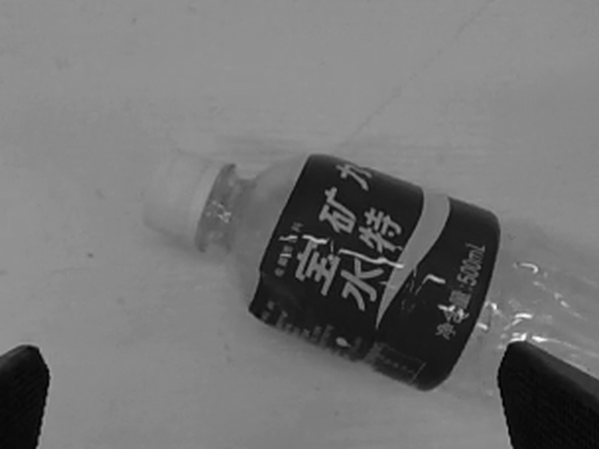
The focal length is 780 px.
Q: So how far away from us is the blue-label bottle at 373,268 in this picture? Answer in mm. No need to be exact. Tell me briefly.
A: The blue-label bottle at 373,268 sits about 238 mm away.
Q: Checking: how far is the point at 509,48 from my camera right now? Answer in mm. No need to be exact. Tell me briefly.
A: 310 mm, roughly.
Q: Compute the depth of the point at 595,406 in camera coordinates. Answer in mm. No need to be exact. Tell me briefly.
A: It's roughly 107 mm from the lens.
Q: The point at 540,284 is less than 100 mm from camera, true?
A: no
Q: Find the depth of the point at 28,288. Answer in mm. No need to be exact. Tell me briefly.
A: It's about 297 mm away.
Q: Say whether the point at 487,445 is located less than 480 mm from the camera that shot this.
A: yes
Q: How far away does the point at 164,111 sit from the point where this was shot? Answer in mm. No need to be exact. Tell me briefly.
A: That's 305 mm.
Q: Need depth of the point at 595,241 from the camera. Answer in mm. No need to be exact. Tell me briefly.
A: It's 302 mm away.
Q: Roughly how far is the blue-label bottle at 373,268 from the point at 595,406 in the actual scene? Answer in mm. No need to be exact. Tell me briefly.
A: It comes to 133 mm.
